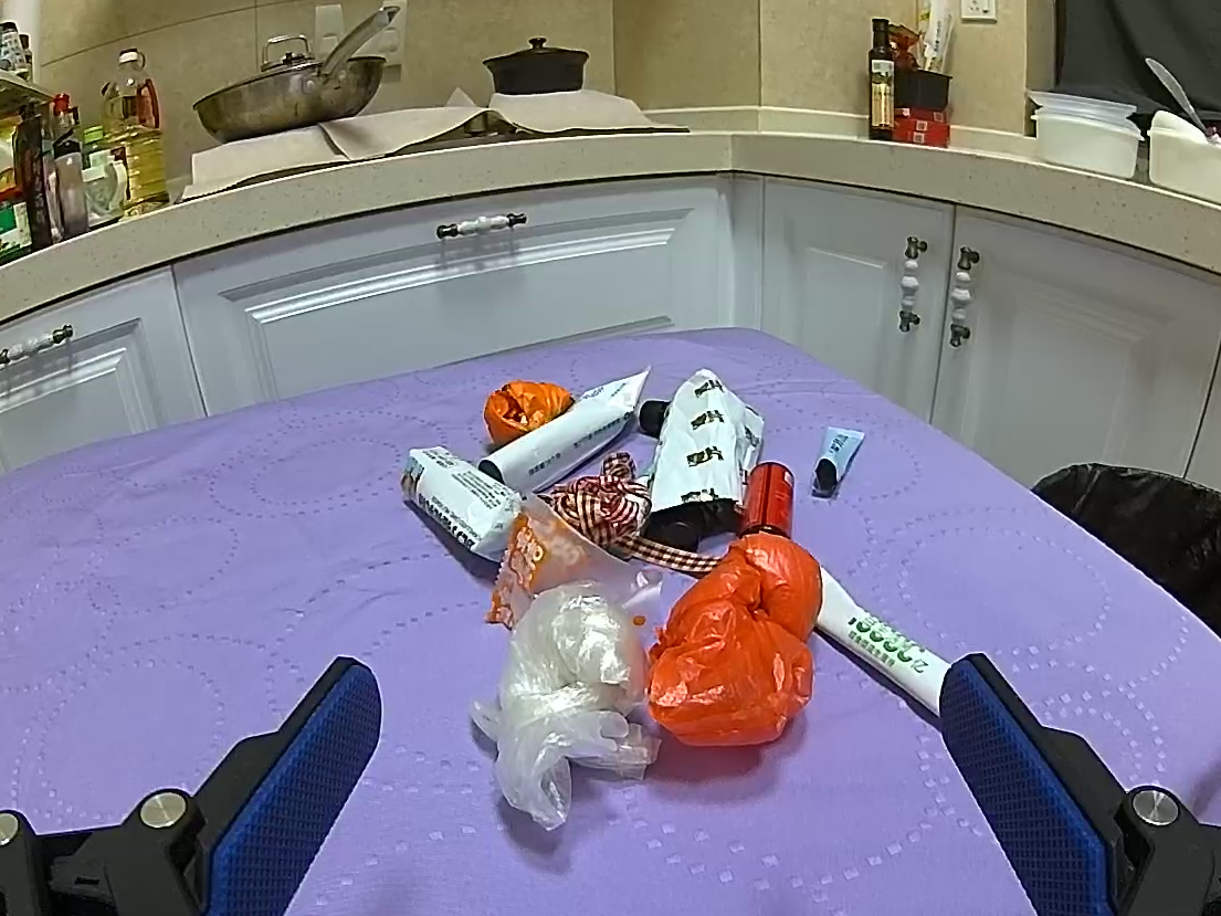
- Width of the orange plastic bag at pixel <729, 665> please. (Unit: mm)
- 48 millimeters
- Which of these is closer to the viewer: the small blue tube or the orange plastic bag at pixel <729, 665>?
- the orange plastic bag
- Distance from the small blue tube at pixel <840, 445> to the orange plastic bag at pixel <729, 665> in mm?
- 203 millimeters
